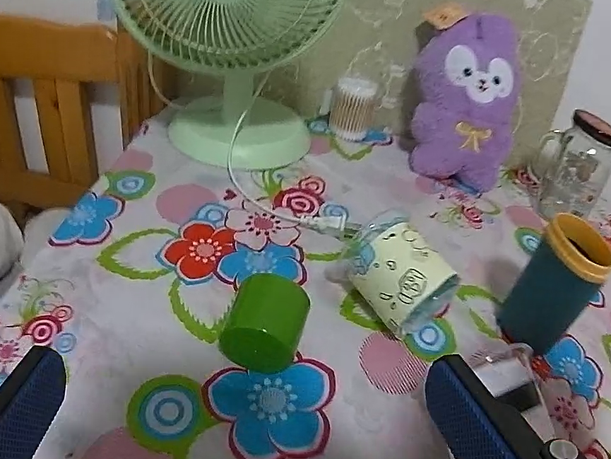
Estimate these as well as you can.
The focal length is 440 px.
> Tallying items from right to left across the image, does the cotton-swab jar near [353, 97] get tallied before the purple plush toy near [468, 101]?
no
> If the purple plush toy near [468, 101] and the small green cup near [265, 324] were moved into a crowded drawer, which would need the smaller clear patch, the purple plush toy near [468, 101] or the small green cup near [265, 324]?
the small green cup
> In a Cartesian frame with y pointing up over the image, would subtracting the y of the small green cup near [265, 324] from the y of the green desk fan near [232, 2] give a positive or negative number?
positive
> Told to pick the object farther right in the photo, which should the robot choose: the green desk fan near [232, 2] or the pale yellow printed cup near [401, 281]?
the pale yellow printed cup
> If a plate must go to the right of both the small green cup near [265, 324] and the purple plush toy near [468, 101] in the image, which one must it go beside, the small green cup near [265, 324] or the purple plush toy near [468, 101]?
the purple plush toy
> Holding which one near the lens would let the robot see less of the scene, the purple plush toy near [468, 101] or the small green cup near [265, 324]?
the purple plush toy
